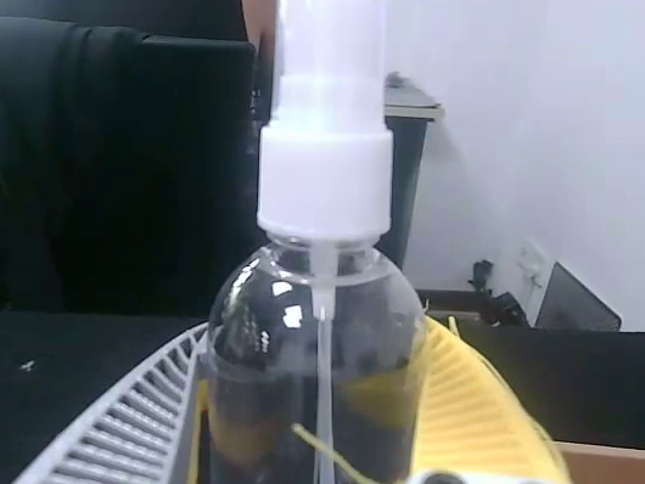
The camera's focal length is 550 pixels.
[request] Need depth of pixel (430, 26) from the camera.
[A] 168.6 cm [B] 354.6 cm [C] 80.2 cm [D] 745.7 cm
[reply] A
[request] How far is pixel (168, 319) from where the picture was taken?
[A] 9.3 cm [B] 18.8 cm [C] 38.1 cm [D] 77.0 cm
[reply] C
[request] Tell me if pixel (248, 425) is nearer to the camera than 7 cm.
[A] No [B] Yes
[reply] A
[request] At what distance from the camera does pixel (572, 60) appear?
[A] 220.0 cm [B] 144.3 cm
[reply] B
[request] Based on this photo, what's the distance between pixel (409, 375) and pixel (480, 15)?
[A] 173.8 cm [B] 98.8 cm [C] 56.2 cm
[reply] A
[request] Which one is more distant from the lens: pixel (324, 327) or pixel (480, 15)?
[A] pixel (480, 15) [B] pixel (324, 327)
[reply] A
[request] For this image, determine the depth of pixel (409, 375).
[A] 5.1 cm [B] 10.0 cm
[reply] B
